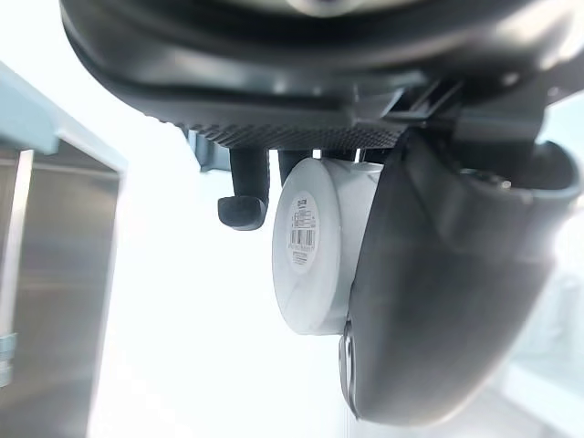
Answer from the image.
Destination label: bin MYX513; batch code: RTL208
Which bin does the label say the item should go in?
MYX513
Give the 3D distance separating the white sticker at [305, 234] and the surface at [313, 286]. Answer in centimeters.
~1.7 centimetres
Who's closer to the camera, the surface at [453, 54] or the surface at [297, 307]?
The surface at [453, 54]
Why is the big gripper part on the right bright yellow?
It isn't yellow; it's black.
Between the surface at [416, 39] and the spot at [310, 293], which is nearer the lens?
The surface at [416, 39]
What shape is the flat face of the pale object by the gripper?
Round.
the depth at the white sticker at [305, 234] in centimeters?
~9.0 centimetres
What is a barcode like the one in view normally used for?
It is scanned to identify a product, such as at a checkout.
